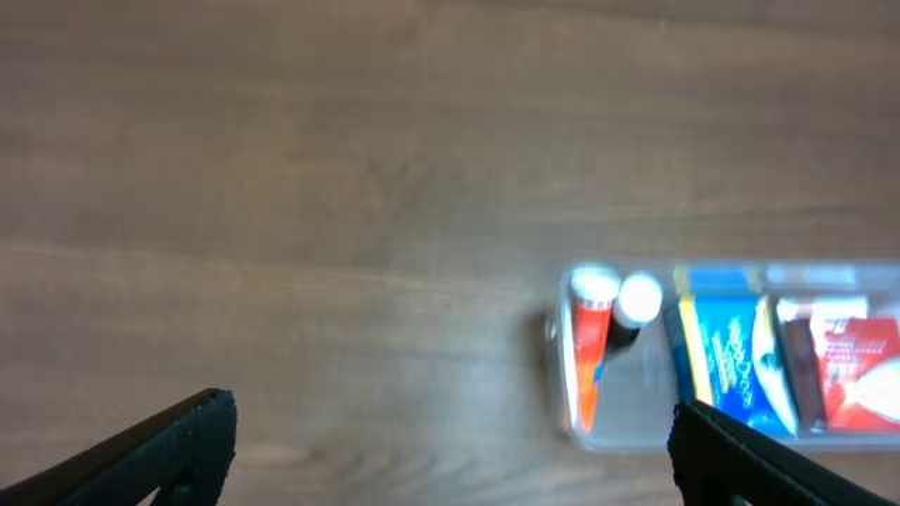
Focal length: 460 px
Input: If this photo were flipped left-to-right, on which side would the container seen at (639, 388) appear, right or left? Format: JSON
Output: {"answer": "left"}
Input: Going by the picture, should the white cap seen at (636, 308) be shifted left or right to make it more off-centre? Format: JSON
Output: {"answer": "right"}
